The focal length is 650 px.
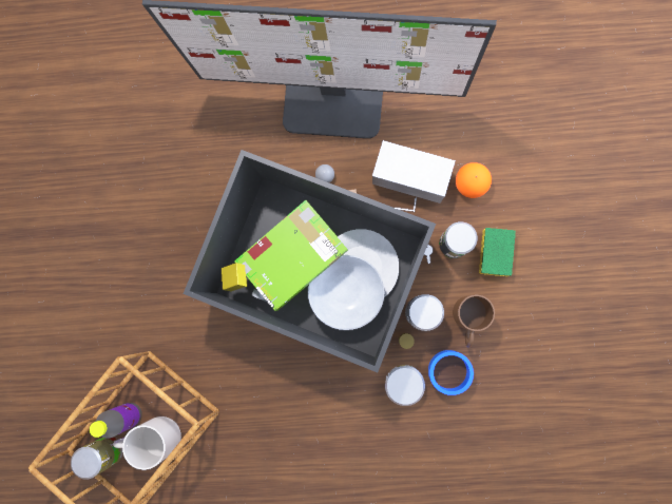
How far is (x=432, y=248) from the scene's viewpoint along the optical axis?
4.728 feet

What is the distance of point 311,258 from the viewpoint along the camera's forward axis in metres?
1.33

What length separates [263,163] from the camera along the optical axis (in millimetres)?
1267

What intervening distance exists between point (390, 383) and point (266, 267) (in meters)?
0.36

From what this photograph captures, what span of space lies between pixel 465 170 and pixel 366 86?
10.76 inches

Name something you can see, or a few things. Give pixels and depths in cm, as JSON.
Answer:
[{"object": "bottle", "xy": [116, 421], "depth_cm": 132.2}, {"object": "monitor", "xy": [327, 57], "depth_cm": 122.4}, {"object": "box", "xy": [413, 172], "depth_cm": 136.6}, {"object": "bowl", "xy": [347, 293], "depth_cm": 141.6}]

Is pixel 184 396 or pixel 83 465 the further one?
pixel 184 396

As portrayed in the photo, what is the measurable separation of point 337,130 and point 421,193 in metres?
0.24

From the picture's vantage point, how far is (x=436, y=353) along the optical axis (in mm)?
1424

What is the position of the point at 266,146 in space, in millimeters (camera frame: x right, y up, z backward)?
(-158, 241, -1486)

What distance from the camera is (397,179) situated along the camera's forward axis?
4.484 ft

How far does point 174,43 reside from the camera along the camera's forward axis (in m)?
1.23

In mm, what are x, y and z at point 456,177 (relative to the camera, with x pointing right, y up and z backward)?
(260, 161, -1413)

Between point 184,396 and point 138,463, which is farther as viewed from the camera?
point 184,396

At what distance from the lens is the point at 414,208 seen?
1.45 m

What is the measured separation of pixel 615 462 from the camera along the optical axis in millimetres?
1382

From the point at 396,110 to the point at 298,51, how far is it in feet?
1.12
